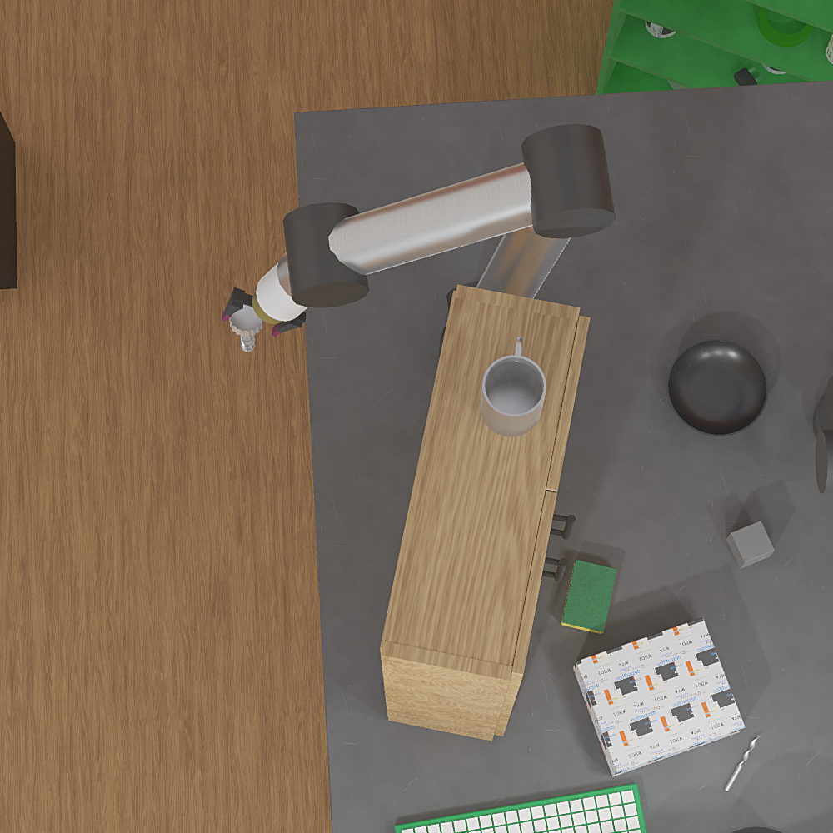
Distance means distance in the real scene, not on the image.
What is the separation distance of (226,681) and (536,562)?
157.3 centimetres

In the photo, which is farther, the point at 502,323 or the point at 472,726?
the point at 472,726

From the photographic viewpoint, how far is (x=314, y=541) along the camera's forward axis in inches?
160.54

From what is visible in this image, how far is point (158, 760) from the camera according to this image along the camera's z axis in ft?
13.017

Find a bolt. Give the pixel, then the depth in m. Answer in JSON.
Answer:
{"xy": [246, 326], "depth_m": 2.969}

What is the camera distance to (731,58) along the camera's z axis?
161.59 inches

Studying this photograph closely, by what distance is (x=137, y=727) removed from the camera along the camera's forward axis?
398.4 centimetres

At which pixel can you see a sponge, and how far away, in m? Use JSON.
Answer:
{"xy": [589, 596], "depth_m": 3.143}

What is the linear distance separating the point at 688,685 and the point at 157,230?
167.3cm

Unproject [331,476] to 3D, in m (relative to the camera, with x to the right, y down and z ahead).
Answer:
(-0.128, 0.092, 3.216)

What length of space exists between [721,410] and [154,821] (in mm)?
1406

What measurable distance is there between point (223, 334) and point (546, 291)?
1.068m

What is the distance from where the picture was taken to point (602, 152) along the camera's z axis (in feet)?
8.516

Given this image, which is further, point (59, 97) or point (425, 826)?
point (59, 97)

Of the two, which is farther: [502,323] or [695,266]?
[695,266]

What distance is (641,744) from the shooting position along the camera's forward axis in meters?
3.045

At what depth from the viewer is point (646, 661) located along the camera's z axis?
3.076m

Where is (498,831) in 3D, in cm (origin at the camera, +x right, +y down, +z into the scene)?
(11.8, 59.9, 306.0)

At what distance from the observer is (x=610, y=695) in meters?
3.064
